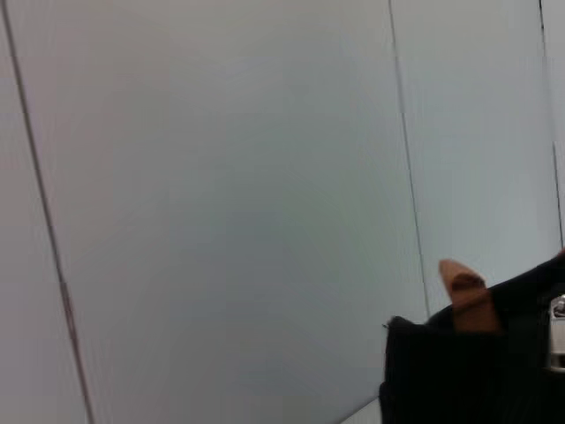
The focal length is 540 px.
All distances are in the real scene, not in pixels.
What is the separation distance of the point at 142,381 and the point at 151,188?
0.135 meters

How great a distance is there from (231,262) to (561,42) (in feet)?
2.295

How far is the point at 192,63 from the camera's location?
0.404 meters

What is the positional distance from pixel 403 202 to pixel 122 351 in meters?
0.340

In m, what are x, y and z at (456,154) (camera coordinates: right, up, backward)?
(0.220, 0.074, -0.660)

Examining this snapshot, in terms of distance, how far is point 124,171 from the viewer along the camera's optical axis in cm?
36.7

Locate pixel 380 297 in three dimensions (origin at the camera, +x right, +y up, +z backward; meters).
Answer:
(0.106, -0.086, -0.555)

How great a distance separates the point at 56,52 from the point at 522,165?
668 mm

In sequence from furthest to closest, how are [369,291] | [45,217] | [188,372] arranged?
1. [369,291]
2. [188,372]
3. [45,217]

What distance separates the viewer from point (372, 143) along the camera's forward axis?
548mm

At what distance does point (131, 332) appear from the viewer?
373mm

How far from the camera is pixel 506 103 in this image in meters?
0.754

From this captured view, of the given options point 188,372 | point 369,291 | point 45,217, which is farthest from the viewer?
point 369,291

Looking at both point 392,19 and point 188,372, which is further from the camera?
point 392,19

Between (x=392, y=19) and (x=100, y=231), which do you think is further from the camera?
(x=392, y=19)

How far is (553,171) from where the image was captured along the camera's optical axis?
2.855ft

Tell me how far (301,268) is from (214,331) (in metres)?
0.103

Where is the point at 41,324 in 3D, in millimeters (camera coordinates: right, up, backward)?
(-145, -68, -336)

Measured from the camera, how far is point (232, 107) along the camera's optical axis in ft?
1.402

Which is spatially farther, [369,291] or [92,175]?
[369,291]

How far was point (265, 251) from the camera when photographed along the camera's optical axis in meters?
0.450

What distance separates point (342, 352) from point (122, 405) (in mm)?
224

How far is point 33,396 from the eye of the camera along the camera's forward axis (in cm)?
33.3
